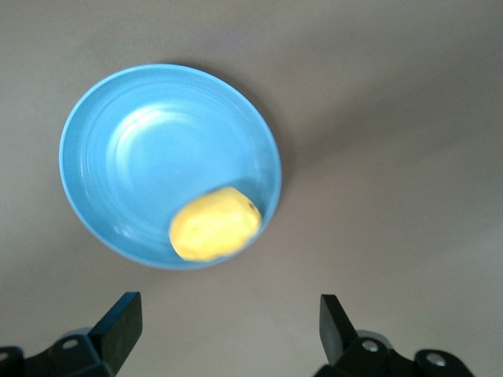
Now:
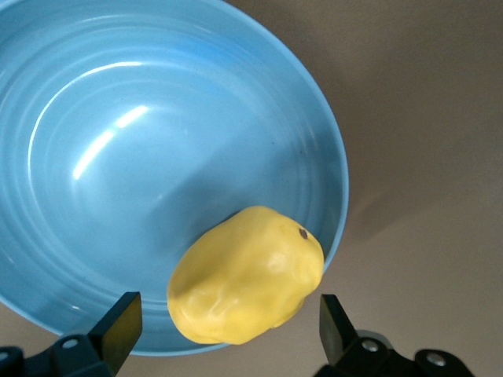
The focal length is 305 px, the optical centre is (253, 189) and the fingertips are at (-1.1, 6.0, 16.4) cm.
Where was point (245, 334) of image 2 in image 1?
[210, 253]
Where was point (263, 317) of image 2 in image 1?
[221, 244]
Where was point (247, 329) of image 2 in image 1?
[211, 250]
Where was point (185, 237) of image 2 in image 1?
[187, 196]
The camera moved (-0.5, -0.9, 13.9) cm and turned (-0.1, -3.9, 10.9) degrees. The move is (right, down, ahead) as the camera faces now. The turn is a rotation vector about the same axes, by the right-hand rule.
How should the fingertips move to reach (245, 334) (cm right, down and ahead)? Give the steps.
Same point in image 1: (210, 253)
Lens distortion: small
Without the rotation = (210, 253) rotated by (0.1, 3.9, -10.9) degrees = (244, 257)
Parallax in y = 257 - 334 = -77 px
Pixels from centre = 257 - 189 = 68 px
Depth = (focal length × move down - pixels from centre × move ahead) / parallax = (305 × (-0.9) - 68 × 13.9) / (-77) = (-274.5 - 945.2) / (-77) = -1219.7 / (-77) = 15.8 cm
Right of the camera = (x - centre x) × depth / focal length = (245 - 253) × 15.8 / 305 = -0.4 cm
Down from the camera = (y - centre y) × depth / focal length = (334 - 189) × 15.8 / 305 = 7.5 cm
Offset = (right, down, depth) - fingertips = (-0.4, 7.5, 15.8) - (-1.1, 6.0, 16.4) = (0.7, 1.5, -0.6) cm
Between the fingers? maybe
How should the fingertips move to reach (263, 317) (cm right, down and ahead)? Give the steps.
Same point in image 1: (221, 244)
Lens distortion: small
Without the rotation = (221, 244) rotated by (0.1, 3.9, -10.9) degrees = (253, 246)
Parallax in y = 246 - 317 = -71 px
Pixels from centre = 246 - 189 = 57 px
Depth = (focal length × move down - pixels from centre × move ahead) / parallax = (305 × (-0.9) - 57 × 13.9) / (-71) = (-274.5 - 792.3) / (-71) = -1066.8 / (-71) = 15.0 cm
Right of the camera = (x - centre x) × depth / focal length = (263 - 253) × 15.0 / 305 = 0.5 cm
Down from the camera = (y - centre y) × depth / focal length = (317 - 189) × 15.0 / 305 = 6.3 cm
Offset = (right, down, depth) - fingertips = (0.5, 6.3, 15.0) - (-1.1, 6.0, 16.4) = (1.6, 0.3, -1.4) cm
Between the fingers? yes
